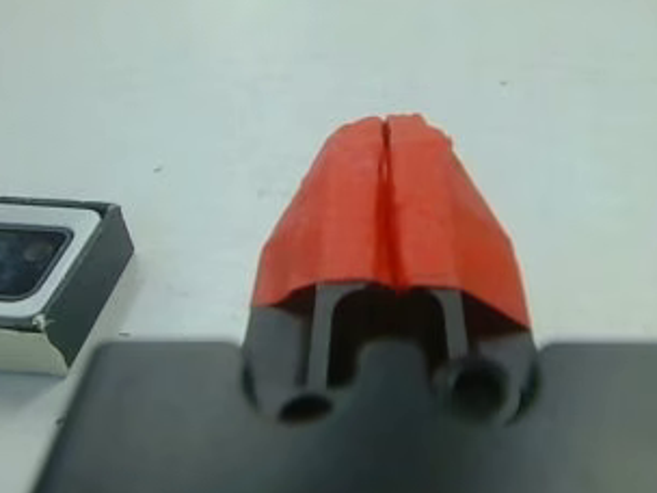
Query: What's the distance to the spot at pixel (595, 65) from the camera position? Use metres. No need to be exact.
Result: Close to 0.28 m.
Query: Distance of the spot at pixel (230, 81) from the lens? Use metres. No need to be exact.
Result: It's 0.29 m away.
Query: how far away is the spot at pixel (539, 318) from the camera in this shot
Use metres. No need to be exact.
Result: Its depth is about 0.18 m.
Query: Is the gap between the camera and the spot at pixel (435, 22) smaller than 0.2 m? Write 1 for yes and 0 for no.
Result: 0
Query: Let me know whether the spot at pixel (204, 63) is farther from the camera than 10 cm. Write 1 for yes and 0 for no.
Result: 1
